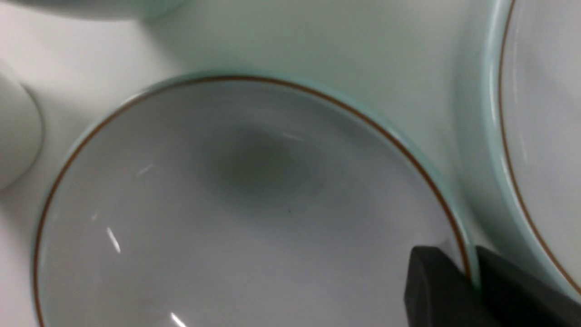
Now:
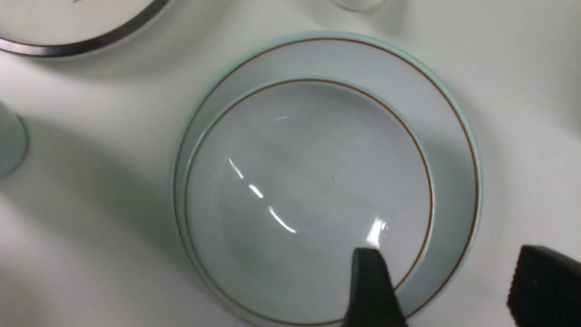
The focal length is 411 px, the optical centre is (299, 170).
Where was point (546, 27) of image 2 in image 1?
out of view
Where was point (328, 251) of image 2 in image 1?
out of view
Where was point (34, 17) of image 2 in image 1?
out of view
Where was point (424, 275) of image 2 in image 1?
out of view
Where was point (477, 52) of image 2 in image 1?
out of view
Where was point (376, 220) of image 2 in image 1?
out of view
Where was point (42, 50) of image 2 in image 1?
out of view
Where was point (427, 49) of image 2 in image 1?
out of view
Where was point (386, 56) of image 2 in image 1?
out of view
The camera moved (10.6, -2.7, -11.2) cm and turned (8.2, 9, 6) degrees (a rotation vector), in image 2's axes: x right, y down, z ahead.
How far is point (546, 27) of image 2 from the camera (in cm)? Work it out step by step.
Same point in image 1: out of view, so can't triangulate
Depth by eye ≈ 26.3 cm
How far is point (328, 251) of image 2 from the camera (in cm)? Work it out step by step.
Same point in image 1: out of view, so can't triangulate
Depth by eye ≈ 25.7 cm
